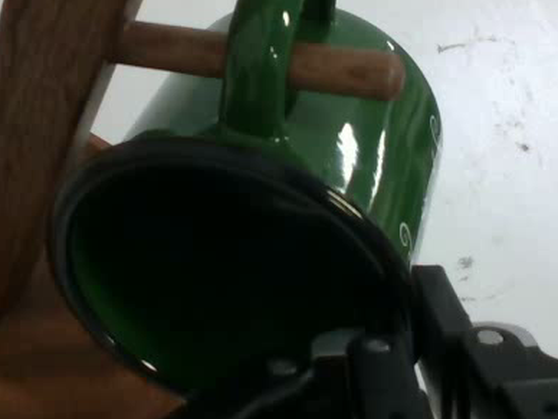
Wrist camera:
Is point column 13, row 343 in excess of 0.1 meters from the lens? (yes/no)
yes
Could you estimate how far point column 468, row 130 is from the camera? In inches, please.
18.2 inches
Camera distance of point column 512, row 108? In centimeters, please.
48.9 centimeters
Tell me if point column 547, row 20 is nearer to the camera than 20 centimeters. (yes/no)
no
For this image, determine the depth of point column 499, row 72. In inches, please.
19.9 inches
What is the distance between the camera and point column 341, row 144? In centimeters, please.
18.4 centimeters
